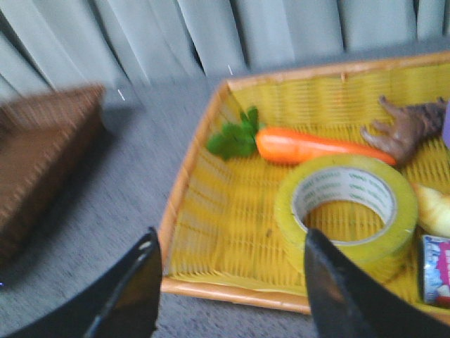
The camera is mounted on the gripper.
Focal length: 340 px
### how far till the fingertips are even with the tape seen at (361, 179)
It's 187 millimeters.

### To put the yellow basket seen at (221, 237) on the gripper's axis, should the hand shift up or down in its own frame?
Go down.

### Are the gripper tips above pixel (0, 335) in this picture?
Yes.

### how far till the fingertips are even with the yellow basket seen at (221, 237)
It's 195 millimeters.

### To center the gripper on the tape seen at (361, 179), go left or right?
Going by the photo, right.

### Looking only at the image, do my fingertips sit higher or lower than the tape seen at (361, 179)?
The fingertips are lower in the image.

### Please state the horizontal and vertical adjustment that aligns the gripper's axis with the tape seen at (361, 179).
Shift 124 millimeters right and 55 millimeters down.

